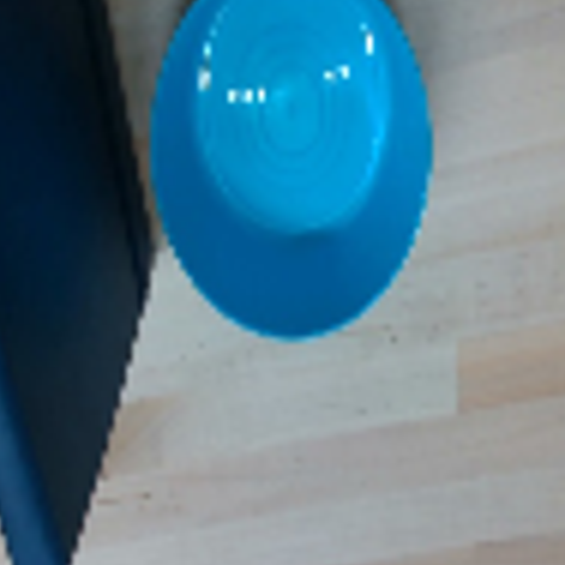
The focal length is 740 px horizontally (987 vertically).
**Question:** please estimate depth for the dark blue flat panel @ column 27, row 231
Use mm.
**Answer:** About 228 mm.

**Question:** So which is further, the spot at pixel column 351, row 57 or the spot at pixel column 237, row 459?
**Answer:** That would be the spot at pixel column 237, row 459.

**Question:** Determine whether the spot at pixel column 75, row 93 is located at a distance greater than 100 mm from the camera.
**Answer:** yes

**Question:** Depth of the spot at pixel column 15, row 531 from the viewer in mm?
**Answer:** I'd say 225 mm.

